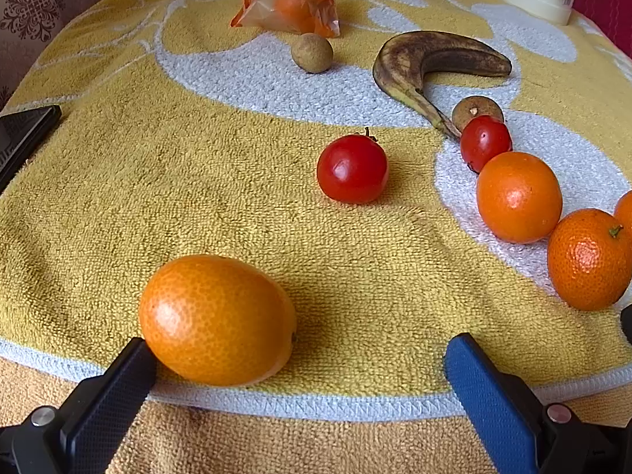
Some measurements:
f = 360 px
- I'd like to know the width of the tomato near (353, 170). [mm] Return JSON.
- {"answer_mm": 28}
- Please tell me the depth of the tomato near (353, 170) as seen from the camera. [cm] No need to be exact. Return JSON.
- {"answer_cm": 13}
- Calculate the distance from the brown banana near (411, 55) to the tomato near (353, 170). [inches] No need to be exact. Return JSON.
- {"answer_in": 4}
